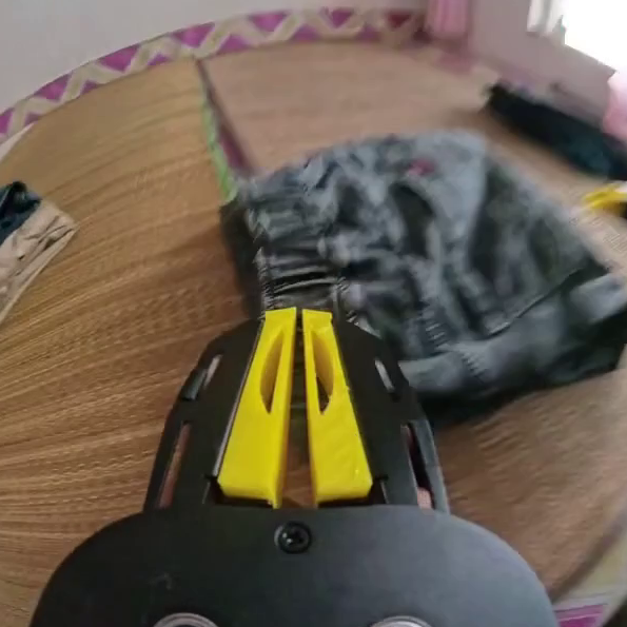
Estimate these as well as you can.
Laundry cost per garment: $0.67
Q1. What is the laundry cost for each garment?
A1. The laundry cost is $0.67 per garment.

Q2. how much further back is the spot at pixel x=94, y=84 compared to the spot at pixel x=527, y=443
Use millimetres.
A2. by 954 millimeters

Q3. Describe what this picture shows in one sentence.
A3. A black gripper with yellow jaws reaches to the waistband of a dark grey, faded denim-like garment lying on brown woven matting, with other clothes nearby.

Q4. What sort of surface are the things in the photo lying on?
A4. Brown woven matting

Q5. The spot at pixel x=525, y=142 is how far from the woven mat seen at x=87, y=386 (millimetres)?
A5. 925 millimeters or so.

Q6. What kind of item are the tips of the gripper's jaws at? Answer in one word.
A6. Clothing

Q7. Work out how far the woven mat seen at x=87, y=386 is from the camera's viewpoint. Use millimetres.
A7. That's 241 millimeters.

